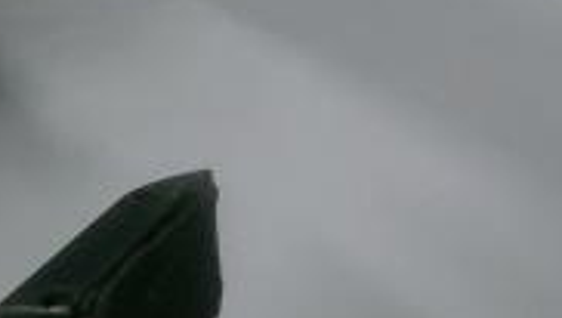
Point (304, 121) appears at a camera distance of 231 millimetres.
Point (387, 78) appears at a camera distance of 232 millimetres.
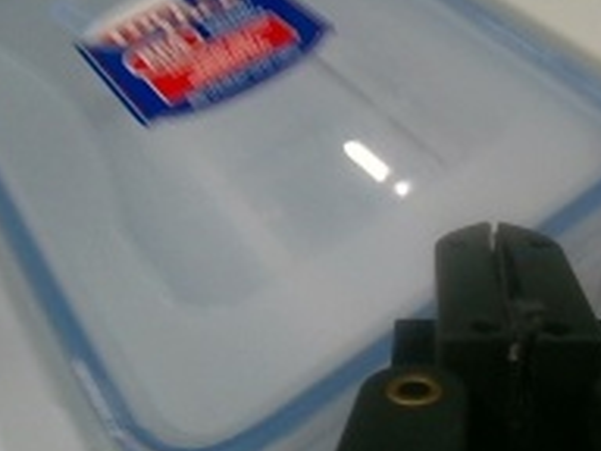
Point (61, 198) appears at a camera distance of 152 millimetres.
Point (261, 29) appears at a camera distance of 175 millimetres.
